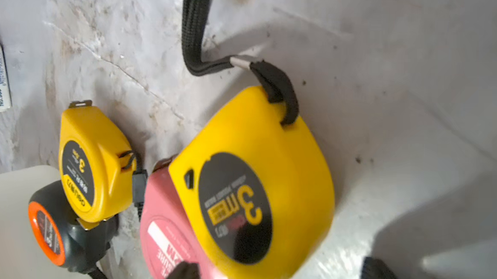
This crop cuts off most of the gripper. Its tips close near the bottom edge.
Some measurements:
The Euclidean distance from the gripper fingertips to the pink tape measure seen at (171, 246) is 6.3 centimeters.
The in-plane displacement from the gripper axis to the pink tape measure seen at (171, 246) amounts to 5.1 centimeters left and 2.3 centimeters down.
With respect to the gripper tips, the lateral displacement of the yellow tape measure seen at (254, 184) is 0.9 centimeters left.
